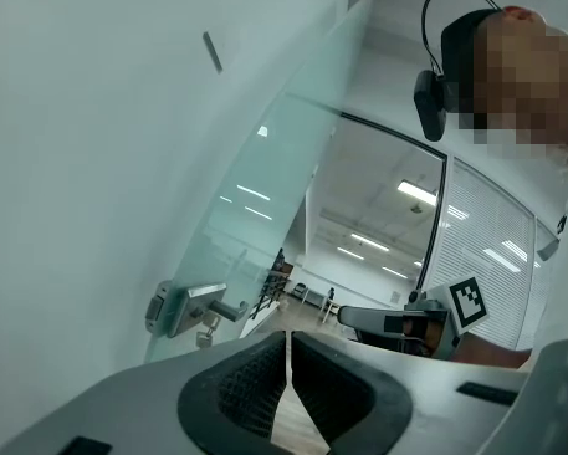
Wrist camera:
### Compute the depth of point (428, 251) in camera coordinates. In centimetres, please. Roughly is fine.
95 centimetres.

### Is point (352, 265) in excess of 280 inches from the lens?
No.

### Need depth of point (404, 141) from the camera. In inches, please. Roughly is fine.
46 inches.

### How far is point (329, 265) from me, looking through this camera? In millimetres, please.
5000 millimetres.

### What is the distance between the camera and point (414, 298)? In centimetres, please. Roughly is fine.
23 centimetres.

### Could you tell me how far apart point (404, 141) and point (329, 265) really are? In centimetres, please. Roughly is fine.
421 centimetres.

